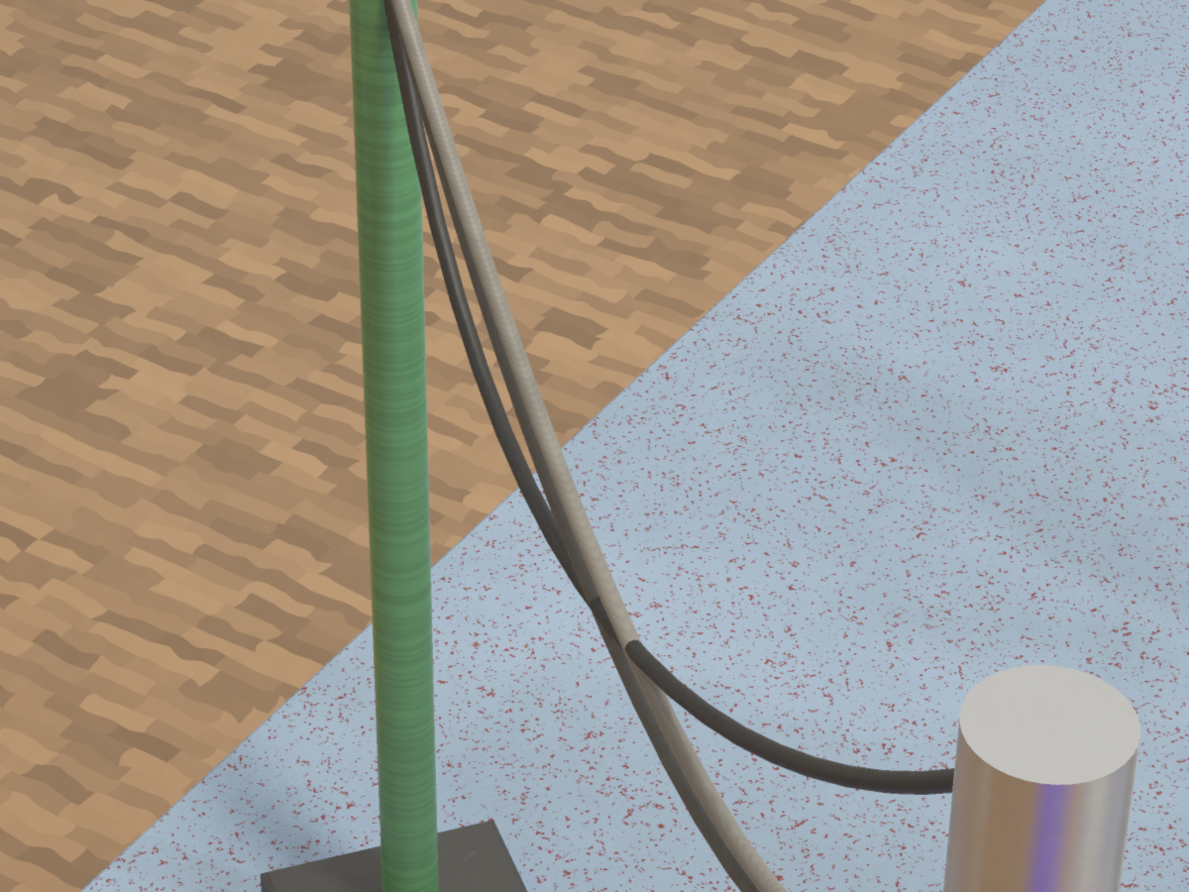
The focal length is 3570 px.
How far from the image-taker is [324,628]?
253.1 cm

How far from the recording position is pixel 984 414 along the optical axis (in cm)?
117.6

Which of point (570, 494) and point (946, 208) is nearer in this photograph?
point (570, 494)

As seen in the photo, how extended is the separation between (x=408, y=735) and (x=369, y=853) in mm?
81

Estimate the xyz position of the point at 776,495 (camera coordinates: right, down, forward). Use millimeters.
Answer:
(58, 16, 1140)

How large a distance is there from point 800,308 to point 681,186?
178.0cm

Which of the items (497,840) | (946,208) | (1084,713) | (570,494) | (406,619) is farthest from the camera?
(946,208)

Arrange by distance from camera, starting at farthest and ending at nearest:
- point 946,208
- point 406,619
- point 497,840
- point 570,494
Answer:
point 946,208, point 497,840, point 406,619, point 570,494

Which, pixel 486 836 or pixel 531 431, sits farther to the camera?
pixel 486 836

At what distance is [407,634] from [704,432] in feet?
0.947

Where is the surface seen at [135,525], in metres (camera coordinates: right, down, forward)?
(-0.338, 0.059, 2.623)

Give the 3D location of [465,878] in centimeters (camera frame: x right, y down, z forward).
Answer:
(-3.5, 11.9, 97.7)

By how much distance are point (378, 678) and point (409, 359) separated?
102 millimetres

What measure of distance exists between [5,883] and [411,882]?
142.6 centimetres

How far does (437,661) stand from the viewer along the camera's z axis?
107.3 cm

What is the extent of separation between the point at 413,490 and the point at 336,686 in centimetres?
20.7

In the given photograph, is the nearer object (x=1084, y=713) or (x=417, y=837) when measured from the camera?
(x=1084, y=713)

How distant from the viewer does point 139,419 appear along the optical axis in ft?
8.949

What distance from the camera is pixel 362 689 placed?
3.488ft

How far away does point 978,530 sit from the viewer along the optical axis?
1127mm

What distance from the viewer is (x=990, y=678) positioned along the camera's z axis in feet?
1.669

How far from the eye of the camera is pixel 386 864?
946 millimetres

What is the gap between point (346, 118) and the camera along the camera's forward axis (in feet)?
10.098
